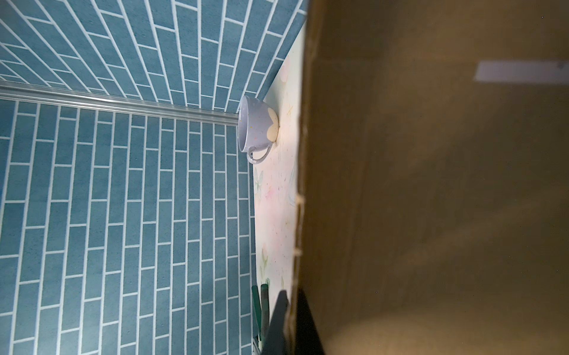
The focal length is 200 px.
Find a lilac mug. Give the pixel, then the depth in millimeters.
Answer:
[257, 125], 434 millimeters

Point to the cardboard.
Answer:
(431, 184)

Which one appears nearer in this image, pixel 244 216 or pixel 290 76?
pixel 290 76

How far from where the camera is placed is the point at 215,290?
678mm

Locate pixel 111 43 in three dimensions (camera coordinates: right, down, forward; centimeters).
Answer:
(-37.5, -28.3, 42.3)

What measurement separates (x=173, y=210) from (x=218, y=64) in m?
0.442

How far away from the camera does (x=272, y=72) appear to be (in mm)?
537

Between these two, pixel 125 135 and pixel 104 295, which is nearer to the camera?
pixel 104 295

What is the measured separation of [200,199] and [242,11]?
0.523 meters

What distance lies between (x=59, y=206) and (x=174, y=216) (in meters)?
0.278

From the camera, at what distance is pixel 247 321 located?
2.329 ft

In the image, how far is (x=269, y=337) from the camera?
6.8cm

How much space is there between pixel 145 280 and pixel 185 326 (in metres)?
0.186

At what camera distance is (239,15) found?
380 mm

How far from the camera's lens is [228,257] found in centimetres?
70.7

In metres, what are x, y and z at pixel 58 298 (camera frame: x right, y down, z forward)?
(-0.602, 0.273, 0.520)

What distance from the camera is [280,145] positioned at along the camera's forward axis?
18.40 inches

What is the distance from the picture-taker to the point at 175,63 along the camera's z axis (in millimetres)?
490

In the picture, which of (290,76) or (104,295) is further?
(104,295)
